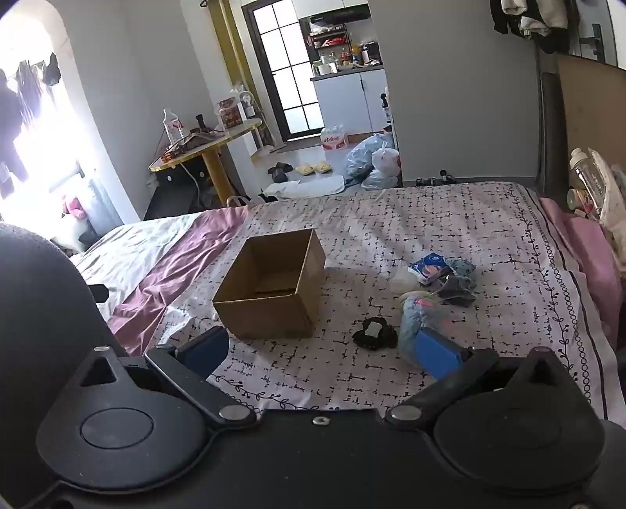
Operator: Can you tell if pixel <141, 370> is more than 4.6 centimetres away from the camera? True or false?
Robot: True
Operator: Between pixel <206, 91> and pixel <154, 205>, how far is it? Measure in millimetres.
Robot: 831 millimetres
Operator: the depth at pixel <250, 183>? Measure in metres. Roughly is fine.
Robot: 2.12 metres
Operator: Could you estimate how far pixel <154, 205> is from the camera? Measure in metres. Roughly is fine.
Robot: 1.54 metres
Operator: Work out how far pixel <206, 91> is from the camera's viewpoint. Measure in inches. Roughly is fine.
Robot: 64 inches
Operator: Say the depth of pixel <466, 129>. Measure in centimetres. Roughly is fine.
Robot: 143 centimetres
